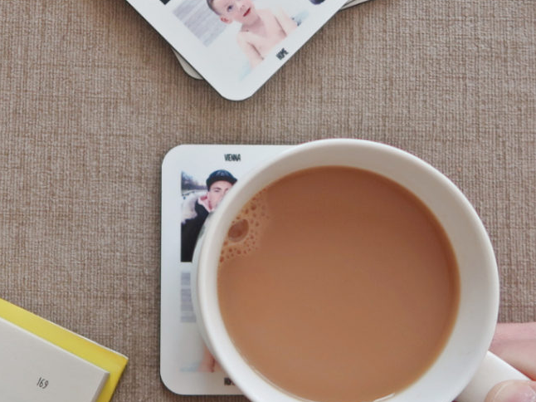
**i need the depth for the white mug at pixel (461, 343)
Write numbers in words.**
three hundred fifteen millimetres

